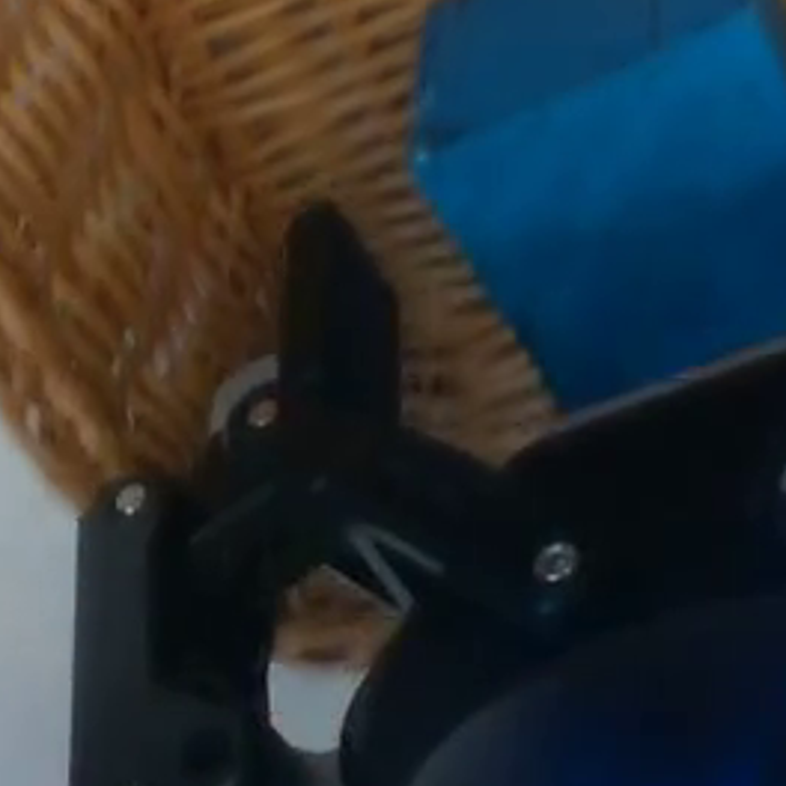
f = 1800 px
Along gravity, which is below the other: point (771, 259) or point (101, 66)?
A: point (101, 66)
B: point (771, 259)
A

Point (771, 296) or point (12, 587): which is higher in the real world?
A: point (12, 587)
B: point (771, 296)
B

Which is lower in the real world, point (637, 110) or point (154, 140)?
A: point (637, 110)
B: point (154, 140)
B

